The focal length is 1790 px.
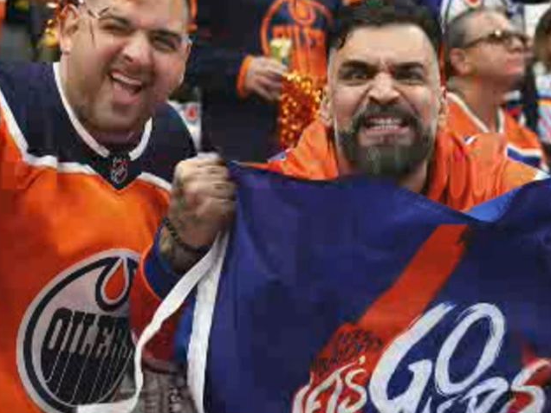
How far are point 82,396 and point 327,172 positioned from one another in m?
0.65

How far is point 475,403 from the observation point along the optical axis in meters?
3.01

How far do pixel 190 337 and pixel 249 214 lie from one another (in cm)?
23

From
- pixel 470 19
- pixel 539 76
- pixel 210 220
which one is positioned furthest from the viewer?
pixel 539 76

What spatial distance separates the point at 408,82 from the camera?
3133 mm

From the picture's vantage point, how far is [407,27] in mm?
3206

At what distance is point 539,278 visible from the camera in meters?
3.00

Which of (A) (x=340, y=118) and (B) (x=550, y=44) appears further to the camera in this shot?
(B) (x=550, y=44)

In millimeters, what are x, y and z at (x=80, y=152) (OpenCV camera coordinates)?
(-350, -96, 3210)

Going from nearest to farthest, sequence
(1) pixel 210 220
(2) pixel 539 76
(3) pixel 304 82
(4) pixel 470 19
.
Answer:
1. (1) pixel 210 220
2. (3) pixel 304 82
3. (4) pixel 470 19
4. (2) pixel 539 76

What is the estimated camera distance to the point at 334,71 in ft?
10.6

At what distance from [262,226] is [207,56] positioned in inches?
95.7

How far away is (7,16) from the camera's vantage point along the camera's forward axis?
21.4ft

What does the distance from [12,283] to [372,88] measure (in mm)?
720

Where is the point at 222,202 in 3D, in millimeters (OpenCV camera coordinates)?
(-88, -7, 2968)

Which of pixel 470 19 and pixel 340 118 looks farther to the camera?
pixel 470 19

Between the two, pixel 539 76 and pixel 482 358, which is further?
pixel 539 76

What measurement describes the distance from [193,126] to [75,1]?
8.95 ft

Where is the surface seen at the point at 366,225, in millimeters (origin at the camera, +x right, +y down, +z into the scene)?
(150, 32, 2980)

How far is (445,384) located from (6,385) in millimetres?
794

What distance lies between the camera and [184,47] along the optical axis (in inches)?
129

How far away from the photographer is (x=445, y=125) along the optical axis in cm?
334

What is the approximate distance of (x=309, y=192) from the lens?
2.99 m
